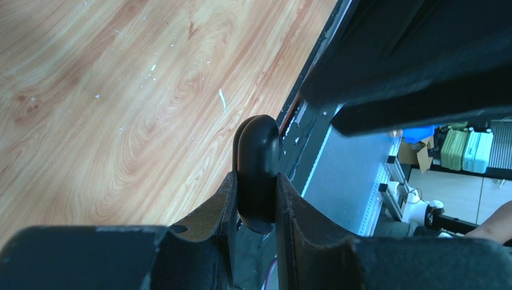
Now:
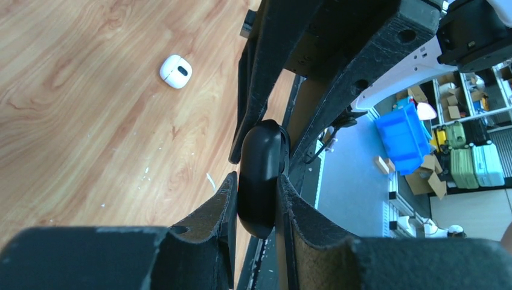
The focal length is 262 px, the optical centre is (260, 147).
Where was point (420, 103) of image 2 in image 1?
hidden
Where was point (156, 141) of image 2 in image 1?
[169, 35]
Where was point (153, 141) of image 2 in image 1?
[165, 34]
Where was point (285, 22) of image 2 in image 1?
moved
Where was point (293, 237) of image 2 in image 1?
on the gripper
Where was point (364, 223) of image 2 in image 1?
[358, 179]
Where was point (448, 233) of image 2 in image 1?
[428, 206]
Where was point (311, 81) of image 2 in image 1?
moved
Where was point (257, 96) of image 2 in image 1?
moved
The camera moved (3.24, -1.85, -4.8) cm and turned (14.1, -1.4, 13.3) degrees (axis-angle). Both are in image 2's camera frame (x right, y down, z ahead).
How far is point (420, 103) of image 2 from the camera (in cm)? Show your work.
Match in image 1: hidden, so can't triangulate
Estimated depth ≈ 388.4 cm
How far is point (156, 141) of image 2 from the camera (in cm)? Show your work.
Match in image 1: (169, 35)
Lens distortion: small
With the camera's turn undone = (169, 35) rotated by (-14.1, 1.4, -13.3) degrees = (167, 126)
Shift in y = 126 − 141 = -15 px
Pixels from centre = 126 − 147 = -21 px
Depth = (focal length × move down − pixels from centre × move ahead) ÷ shift = (262 × (-1.85) − (-21) × (-4.8)) ÷ (-15) = (-484.7 − 100.8) ÷ (-15) = -585.5 ÷ (-15) = 39.0 cm
